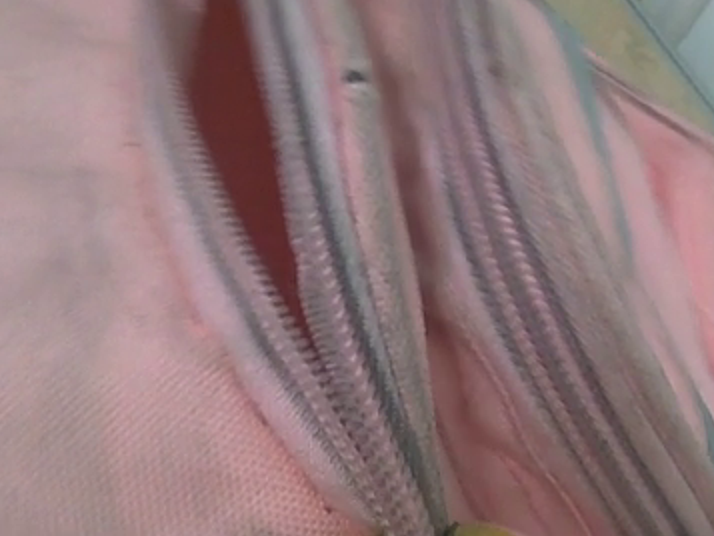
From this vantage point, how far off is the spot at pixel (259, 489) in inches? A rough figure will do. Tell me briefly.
Roughly 4 inches.
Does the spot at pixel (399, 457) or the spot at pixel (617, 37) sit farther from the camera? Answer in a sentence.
I think the spot at pixel (617, 37).
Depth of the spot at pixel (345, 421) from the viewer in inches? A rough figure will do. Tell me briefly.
Estimated at 4 inches.
